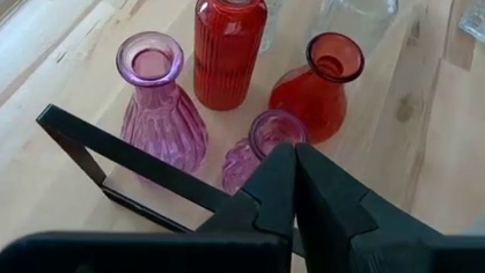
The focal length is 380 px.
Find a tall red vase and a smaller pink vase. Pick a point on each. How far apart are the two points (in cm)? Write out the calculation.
Tall red vase: at (230, 5), depth ≈ 24.2 cm
Smaller pink vase: at (277, 127), depth ≈ 22.5 cm
Offset across the image ≈ 8.3 cm
Depth offset = 24.2 − 22.5 = 1.7 cm
Distance = √(offset across the image² + depth offset²) = √(8.3² + 1.7²) = 8.5 cm
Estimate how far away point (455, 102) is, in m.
0.45
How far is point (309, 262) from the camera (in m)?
0.08
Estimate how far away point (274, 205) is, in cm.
6.8
